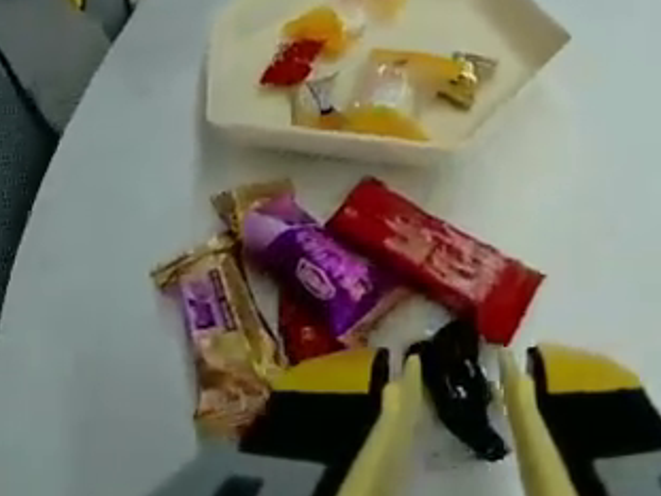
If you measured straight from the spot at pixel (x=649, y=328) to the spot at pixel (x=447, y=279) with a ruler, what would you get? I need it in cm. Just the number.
8.6
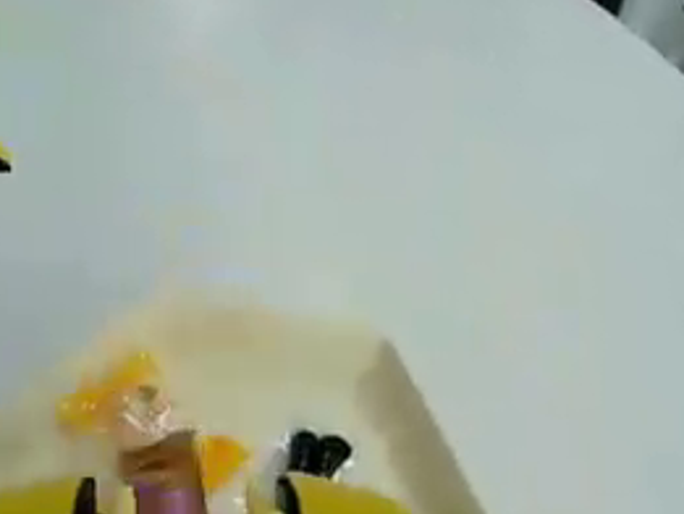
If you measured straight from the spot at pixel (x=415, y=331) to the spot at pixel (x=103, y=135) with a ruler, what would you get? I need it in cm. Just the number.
26.1
